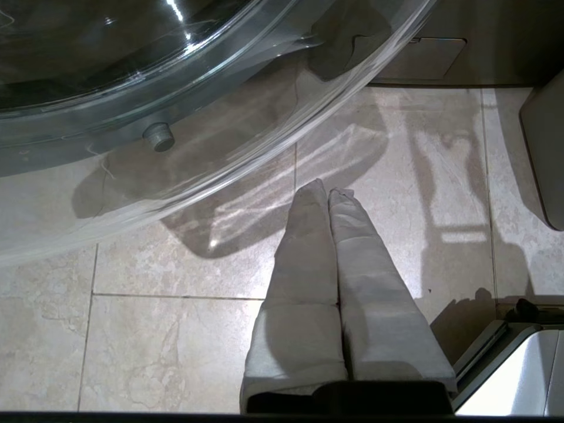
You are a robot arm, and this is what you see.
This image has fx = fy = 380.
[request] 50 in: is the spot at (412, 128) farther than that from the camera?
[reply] Nope.
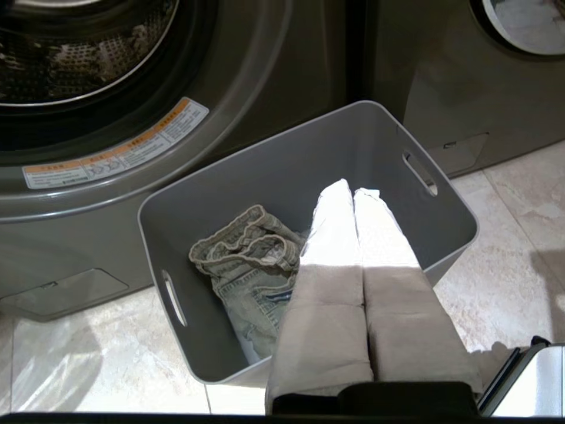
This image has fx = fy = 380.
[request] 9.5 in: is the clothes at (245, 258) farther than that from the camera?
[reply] Yep.
